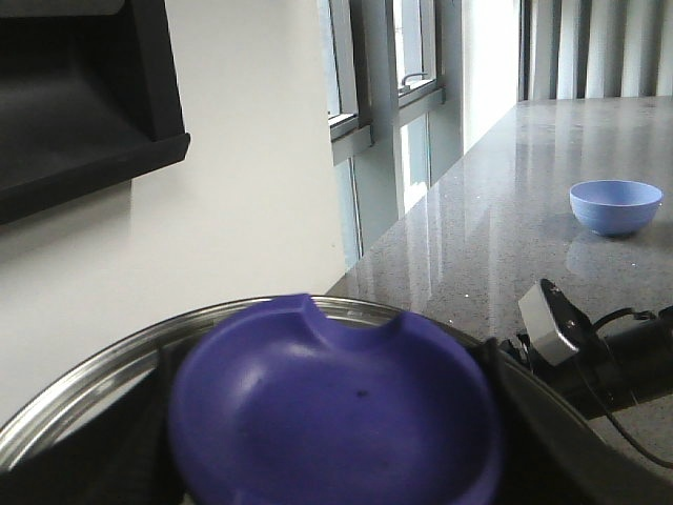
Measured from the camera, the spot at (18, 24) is 359 millimeters away.
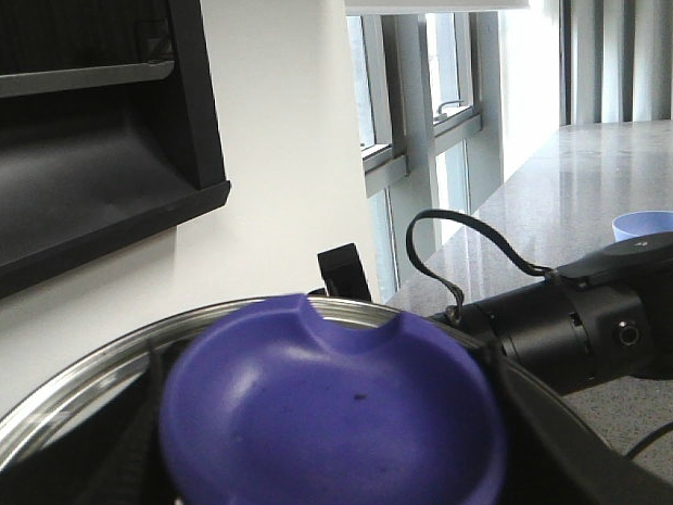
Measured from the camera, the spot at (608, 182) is 1450 millimeters away.
